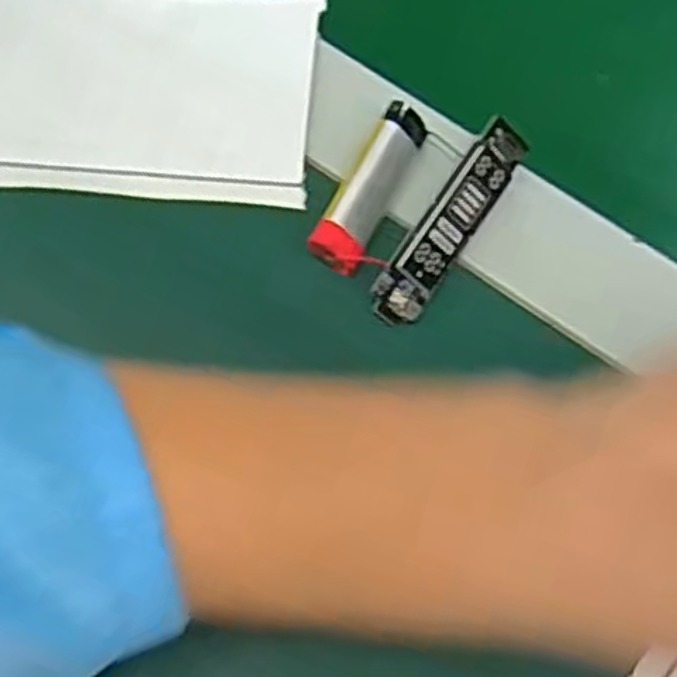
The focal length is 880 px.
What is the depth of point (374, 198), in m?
0.27
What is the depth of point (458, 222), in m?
0.26
